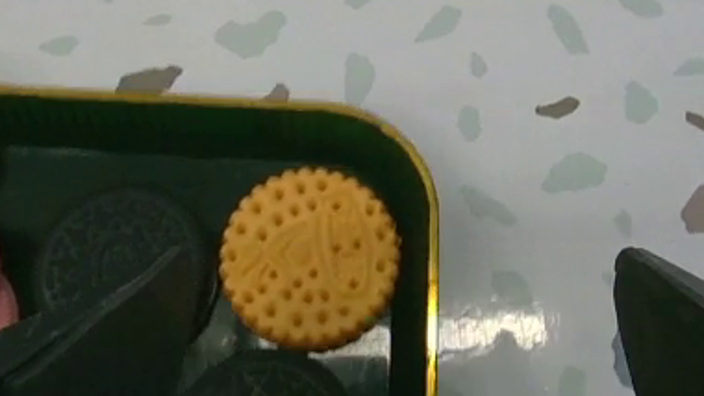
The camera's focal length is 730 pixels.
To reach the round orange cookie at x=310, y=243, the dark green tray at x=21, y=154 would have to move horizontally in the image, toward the right.
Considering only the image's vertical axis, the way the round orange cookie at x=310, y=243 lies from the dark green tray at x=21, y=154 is down.
